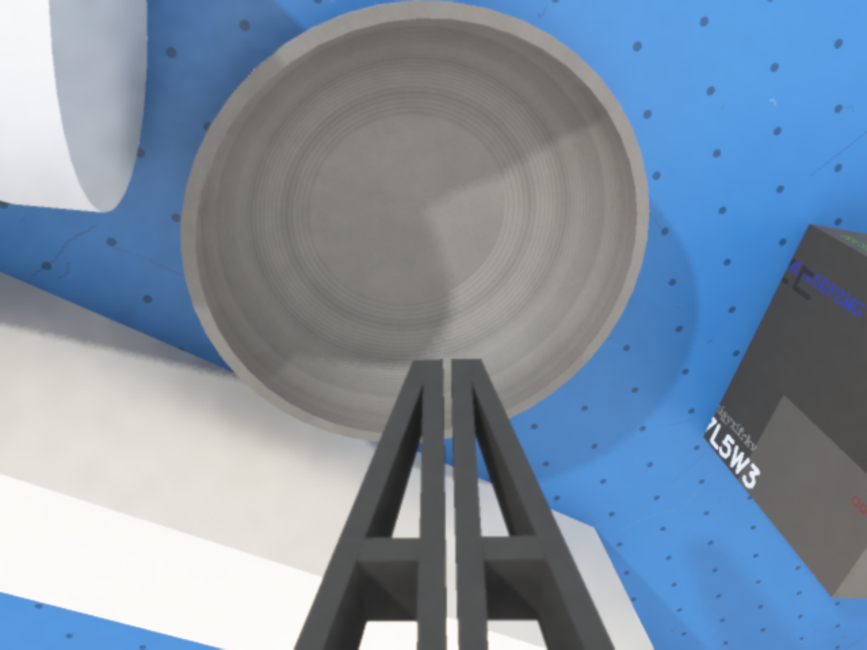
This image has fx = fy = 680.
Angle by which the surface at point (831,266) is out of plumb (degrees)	0
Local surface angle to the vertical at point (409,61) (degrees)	57
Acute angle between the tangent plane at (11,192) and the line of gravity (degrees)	39
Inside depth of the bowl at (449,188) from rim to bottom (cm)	2.8
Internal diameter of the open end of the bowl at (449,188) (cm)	9.8
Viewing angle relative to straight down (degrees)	31
